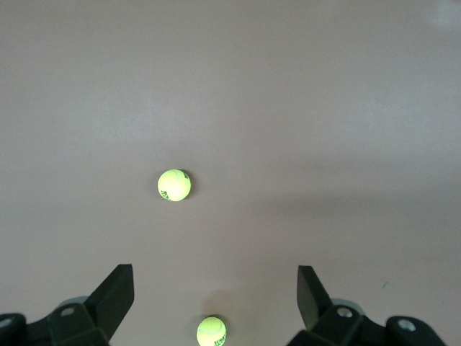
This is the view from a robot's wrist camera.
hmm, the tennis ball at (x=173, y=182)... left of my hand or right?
left
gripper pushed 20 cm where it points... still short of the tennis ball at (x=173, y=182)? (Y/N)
Y
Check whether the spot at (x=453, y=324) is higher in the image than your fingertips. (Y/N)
N
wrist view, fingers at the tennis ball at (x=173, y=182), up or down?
up
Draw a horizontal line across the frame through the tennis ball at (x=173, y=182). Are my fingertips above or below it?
below
